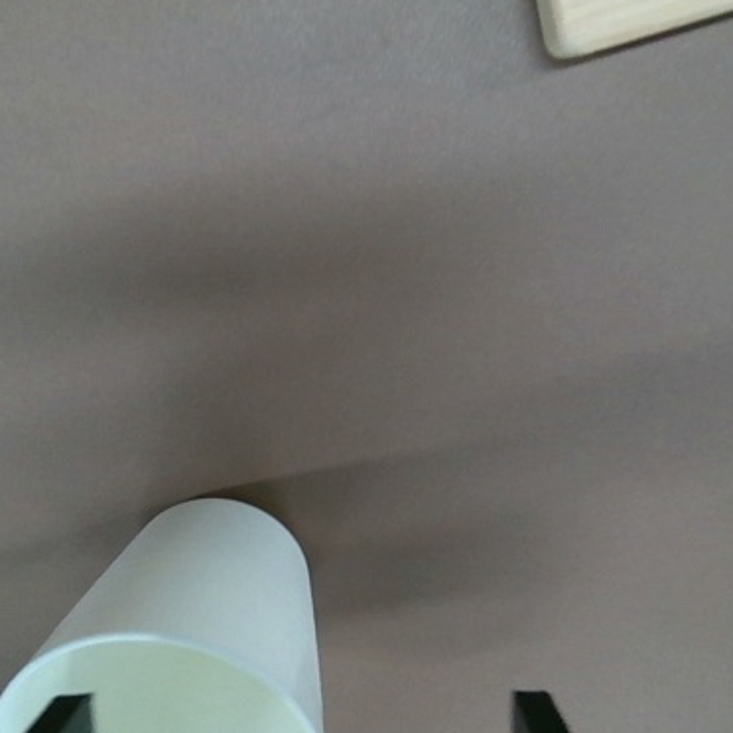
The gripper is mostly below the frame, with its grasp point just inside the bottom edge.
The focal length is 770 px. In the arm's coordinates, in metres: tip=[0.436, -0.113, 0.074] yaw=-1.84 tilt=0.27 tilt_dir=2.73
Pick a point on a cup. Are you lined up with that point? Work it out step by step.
Cup: pixel (192, 639)
Where the gripper would land: (303, 690)
Offset right in the picture ≈ -0.023 m
Offset up in the picture ≈ 0.016 m
Picture right, in the arm's axes = (cos(yaw), sin(yaw)) = (cos(-1.84), sin(-1.84)) = (-0.266, -0.964)
Picture up, in the arm's axes = (-sin(yaw), cos(yaw)) = (0.964, -0.266)
Move = offset right × picture right + offset up × picture up = -0.023 × (-0.266, -0.964) + 0.016 × (0.964, -0.266) = (0.022, 0.018) m
New position = tip + move = (0.436, -0.113) + (0.022, 0.018) = (0.458, -0.095) m
Length of the move = √(0.022² + 0.018²) = 0.028 m
Lined up (within 0.02 m)? 0.028 ≥ 0.02, so no
